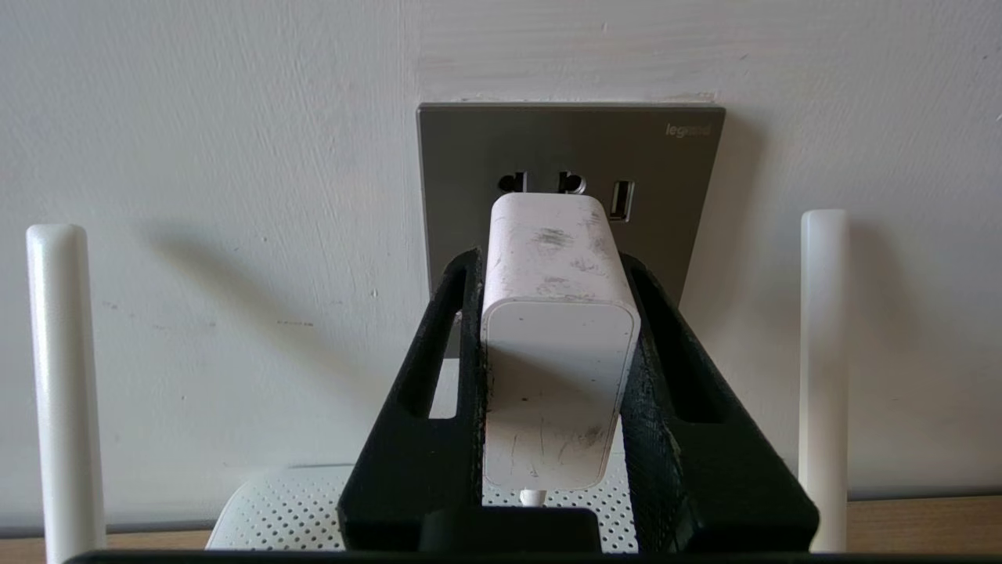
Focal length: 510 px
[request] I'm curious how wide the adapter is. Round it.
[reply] roughly 3 cm
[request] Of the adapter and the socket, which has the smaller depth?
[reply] the adapter
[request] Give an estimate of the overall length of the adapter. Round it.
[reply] roughly 7 cm
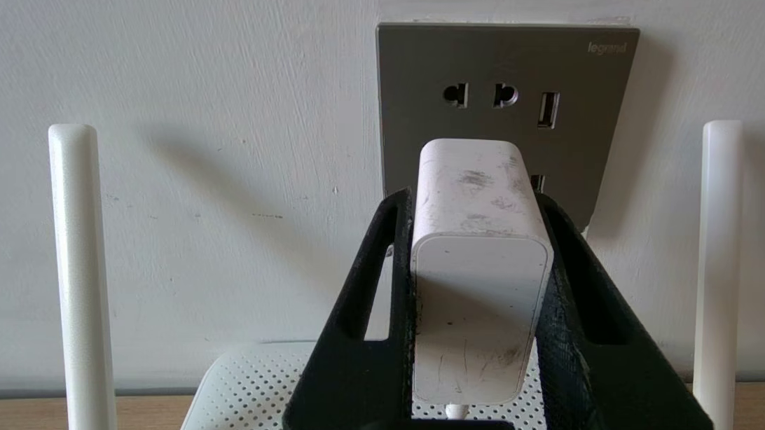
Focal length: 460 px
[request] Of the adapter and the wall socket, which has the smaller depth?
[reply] the adapter
